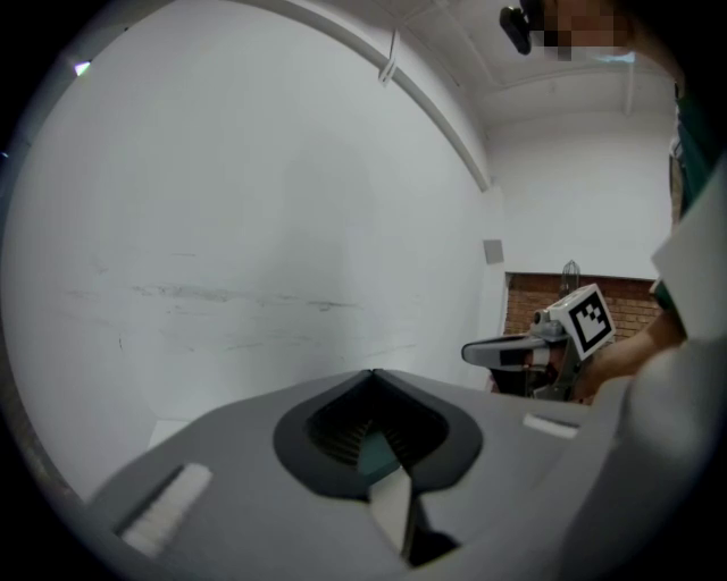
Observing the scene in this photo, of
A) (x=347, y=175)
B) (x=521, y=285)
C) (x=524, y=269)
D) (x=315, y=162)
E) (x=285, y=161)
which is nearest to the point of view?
(x=285, y=161)

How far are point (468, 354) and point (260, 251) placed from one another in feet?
1.320

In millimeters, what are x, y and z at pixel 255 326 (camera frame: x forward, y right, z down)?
(315, -228, 77)

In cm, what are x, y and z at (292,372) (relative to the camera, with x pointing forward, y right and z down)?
(36.6, -17.3, 20.0)

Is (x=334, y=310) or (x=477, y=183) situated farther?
(x=477, y=183)

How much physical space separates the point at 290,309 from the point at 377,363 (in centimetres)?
34.0

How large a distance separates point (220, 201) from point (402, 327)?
2.069 feet

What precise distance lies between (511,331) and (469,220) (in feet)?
3.516

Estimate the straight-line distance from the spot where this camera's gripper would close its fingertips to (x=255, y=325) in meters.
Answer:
0.313

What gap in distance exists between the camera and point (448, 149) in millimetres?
830

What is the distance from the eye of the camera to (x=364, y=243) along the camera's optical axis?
0.478 metres

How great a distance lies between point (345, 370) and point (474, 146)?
5.751 ft

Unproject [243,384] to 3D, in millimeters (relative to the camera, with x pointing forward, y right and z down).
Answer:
(296, -263, 206)

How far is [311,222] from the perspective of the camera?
37.8 centimetres

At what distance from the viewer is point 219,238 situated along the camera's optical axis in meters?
0.263

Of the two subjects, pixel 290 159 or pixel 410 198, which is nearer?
pixel 290 159

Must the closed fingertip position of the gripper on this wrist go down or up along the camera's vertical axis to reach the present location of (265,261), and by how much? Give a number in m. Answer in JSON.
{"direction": "up", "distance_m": 0.111}

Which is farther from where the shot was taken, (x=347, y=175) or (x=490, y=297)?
(x=490, y=297)

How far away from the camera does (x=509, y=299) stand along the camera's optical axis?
4.244ft

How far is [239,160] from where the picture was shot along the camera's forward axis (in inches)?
10.19

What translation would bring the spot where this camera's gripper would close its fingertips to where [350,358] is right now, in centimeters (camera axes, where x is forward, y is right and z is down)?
(36.0, -5.0, 14.4)

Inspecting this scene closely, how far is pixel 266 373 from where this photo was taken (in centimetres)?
32.9

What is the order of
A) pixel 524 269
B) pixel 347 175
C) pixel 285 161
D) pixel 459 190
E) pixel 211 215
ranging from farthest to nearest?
pixel 524 269, pixel 459 190, pixel 347 175, pixel 285 161, pixel 211 215

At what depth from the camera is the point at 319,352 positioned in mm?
411

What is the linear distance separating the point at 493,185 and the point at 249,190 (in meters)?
1.966

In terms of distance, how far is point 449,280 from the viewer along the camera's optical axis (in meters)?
0.829

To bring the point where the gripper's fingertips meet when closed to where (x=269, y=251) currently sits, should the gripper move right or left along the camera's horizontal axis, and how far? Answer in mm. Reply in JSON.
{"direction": "left", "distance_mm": 207}
